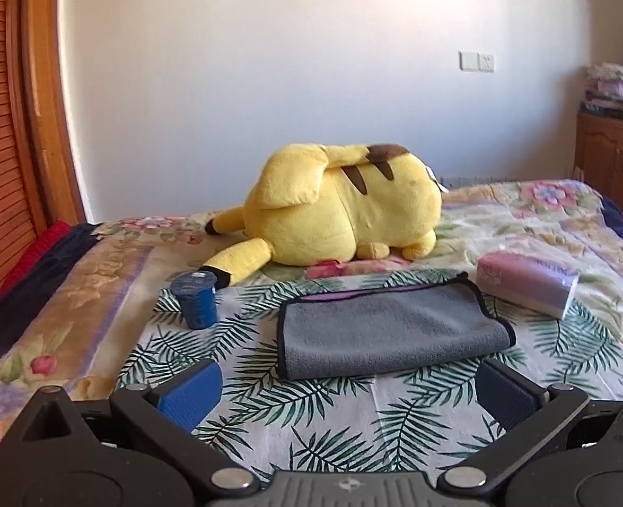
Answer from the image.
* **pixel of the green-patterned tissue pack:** Green-patterned tissue pack not visible
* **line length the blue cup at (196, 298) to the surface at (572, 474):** 52.0 cm
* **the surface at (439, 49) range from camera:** 150.5 cm
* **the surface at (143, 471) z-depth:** 5.9 cm
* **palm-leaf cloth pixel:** (326, 423)
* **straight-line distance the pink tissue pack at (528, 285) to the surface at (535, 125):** 150.6 cm
